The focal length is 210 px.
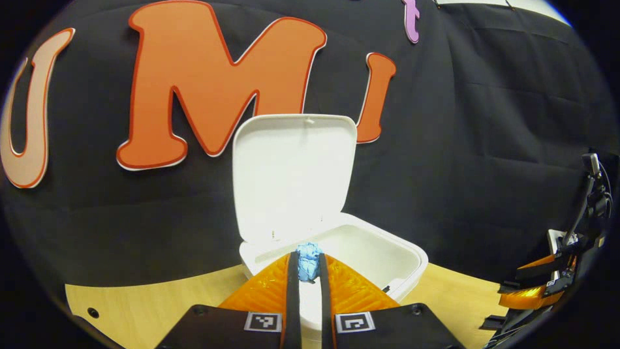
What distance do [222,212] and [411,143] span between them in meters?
0.631

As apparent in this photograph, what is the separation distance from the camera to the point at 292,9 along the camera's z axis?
280 mm

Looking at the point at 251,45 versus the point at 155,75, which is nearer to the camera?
the point at 155,75

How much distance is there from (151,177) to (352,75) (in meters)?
0.492

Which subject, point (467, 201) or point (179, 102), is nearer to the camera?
point (179, 102)

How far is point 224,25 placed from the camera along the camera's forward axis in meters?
0.227

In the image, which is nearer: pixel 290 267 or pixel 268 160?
pixel 290 267

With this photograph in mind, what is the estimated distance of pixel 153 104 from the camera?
22.6cm

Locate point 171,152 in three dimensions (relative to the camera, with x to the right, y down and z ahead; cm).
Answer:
(-22.0, -3.6, 28.0)

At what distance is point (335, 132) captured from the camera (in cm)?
29.8

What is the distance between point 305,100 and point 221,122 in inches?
6.91

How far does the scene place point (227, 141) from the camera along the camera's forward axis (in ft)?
1.102

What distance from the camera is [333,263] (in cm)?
12.4

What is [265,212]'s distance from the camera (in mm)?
282

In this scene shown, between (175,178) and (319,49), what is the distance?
15.54 inches

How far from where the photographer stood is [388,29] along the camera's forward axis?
465mm

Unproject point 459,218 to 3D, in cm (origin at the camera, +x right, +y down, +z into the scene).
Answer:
(62.6, 21.6, 69.5)
